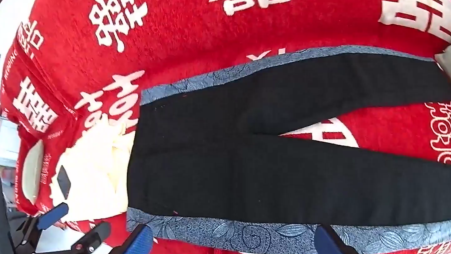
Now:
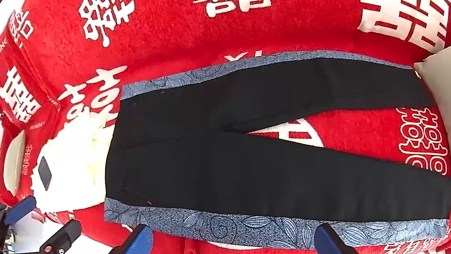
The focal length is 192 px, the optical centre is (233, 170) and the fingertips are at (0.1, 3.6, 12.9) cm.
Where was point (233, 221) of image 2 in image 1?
[267, 230]
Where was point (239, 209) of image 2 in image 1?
[272, 217]
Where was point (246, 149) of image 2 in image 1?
[277, 153]
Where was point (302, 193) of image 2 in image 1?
[338, 198]
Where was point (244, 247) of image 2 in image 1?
out of view
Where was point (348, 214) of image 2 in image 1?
[384, 218]
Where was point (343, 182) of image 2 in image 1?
[380, 184]
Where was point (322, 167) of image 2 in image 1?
[356, 168]
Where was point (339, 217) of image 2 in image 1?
[377, 221]
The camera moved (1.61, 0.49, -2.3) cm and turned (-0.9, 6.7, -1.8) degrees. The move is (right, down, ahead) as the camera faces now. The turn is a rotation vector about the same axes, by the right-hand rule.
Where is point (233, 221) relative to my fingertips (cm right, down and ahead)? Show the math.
Same point in image 1: (267, 230)
Lens distortion: small
Corrected for the turn = (267, 230) rotated by (0.9, -6.7, 1.8) degrees = (242, 227)
Parallax in x = 242 - 233 = 9 px, too small to triangulate
Depth by eye ≈ 33.0 cm
Right of the camera ≈ 0.1 cm
Down from the camera ≈ 9.0 cm
Offset = (right, down, depth) - fingertips = (0.1, 9.0, 33.0) - (0.1, 3.6, 12.9) = (0.0, 5.4, 20.1) cm
Would closing now pinch that exact spot? no
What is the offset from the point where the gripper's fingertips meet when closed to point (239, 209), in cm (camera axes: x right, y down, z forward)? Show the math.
Same point in image 1: (272, 217)
Lens distortion: small
Corrected for the turn = (272, 217) rotated by (0.9, -6.7, 1.8) degrees = (248, 214)
Parallax in x = 248 - 239 = 9 px, too small to triangulate
Depth by eye ≈ 32.9 cm
Right of the camera = (x - centre x) × depth / focal length = (239 - 233) × 32.9 / 192 = 1.0 cm
Down from the camera = (y - centre y) × depth / focal length = (209 - 170) × 32.9 / 192 = 6.7 cm
Offset = (right, down, depth) - fingertips = (1.0, 6.7, 32.9) - (0.1, 3.6, 12.9) = (0.9, 3.1, 20.0) cm
Would closing now pinch that exact spot? no
